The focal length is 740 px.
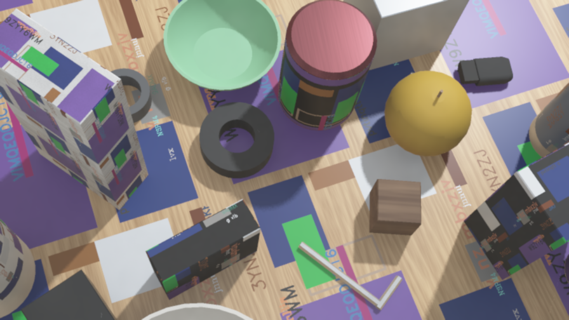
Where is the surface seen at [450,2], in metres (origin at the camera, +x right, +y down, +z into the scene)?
(0.142, -0.135, 0.631)

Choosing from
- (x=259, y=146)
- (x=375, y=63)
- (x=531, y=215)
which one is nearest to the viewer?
(x=531, y=215)

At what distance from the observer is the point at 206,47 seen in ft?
2.289

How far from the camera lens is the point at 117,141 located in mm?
539

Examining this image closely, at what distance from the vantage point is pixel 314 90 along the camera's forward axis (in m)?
0.603

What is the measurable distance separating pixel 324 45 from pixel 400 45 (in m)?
0.119

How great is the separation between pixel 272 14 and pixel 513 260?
0.994 ft

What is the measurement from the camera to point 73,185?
644 millimetres

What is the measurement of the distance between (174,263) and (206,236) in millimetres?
31

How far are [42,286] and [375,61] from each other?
1.172 ft

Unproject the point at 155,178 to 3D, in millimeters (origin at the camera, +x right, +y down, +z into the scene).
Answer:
(-114, 17, 652)

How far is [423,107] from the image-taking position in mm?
621

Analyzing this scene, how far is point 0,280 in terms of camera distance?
1.770 feet

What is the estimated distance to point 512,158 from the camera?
2.247 ft

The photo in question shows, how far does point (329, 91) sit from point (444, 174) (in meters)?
0.149

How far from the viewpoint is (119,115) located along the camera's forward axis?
0.513 m

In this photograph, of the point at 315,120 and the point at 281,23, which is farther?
the point at 281,23

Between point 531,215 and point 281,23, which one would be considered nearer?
point 531,215

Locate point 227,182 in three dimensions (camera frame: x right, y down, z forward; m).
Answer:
(-0.051, 0.020, 0.656)

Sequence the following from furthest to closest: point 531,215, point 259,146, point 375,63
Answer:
1. point 375,63
2. point 259,146
3. point 531,215

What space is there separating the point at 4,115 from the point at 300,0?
30.0cm

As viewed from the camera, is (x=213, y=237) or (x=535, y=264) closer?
(x=213, y=237)

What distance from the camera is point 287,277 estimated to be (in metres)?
0.629
